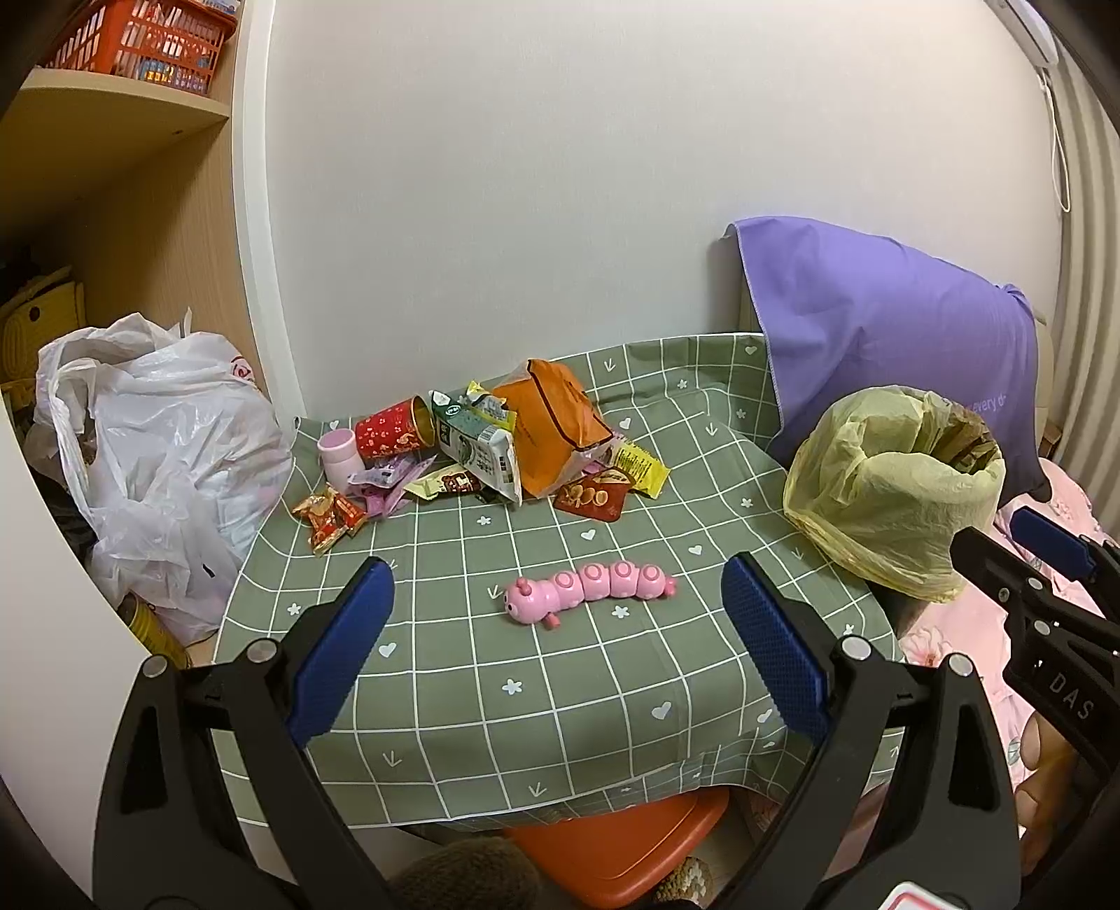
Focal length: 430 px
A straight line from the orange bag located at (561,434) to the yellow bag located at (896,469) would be thirty-two centimetres long.
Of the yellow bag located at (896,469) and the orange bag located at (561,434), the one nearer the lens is the yellow bag.
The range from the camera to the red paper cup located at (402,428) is forty-six centimetres.
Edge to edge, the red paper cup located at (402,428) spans five centimetres.
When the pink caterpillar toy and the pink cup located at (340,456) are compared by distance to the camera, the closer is the pink caterpillar toy.
